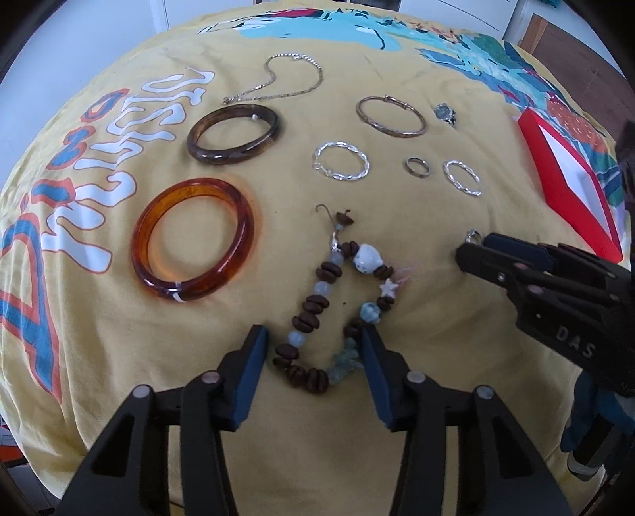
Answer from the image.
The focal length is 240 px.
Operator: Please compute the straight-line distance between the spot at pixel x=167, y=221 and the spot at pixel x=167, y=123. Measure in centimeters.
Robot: 12.0 cm
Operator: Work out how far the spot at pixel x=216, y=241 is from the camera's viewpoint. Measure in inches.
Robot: 4.8 in
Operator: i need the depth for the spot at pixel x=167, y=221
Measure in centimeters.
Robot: 12.6 cm
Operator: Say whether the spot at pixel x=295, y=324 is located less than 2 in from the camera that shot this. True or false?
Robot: false
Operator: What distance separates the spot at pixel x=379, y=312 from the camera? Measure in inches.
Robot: 4.5 in
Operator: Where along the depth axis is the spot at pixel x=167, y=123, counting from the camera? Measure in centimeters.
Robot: 16.5 cm
